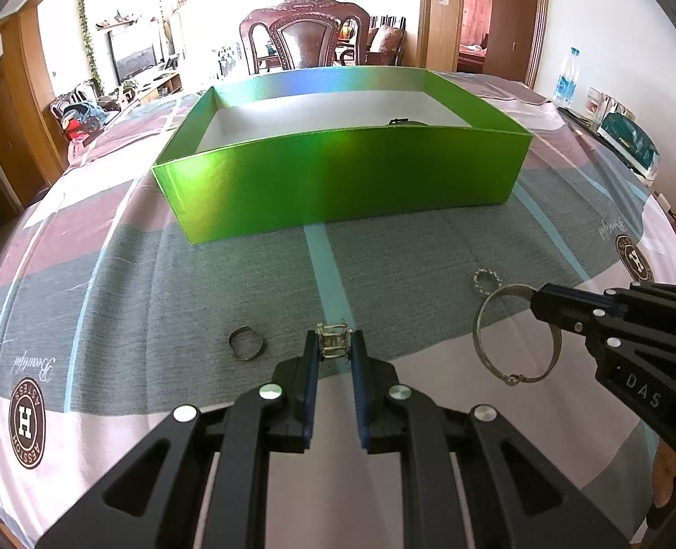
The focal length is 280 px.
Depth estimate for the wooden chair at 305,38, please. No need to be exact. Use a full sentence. The range from the camera to the wooden chair at 305,38 is 695 millimeters.
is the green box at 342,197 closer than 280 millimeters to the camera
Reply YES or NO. YES
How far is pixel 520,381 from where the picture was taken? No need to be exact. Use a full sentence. The camera sees pixel 520,381 at a depth of 127 millimeters.
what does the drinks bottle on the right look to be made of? It looks like clear plastic.
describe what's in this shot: A black gripper holds a small ring-like metal piece over a striped cloth, with a few other rings and a bangle-like hoop nearby, an open shiny green box behind them, and a room with wooden furniture in the background.
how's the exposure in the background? It's very bright and washed out toward the back of the room.
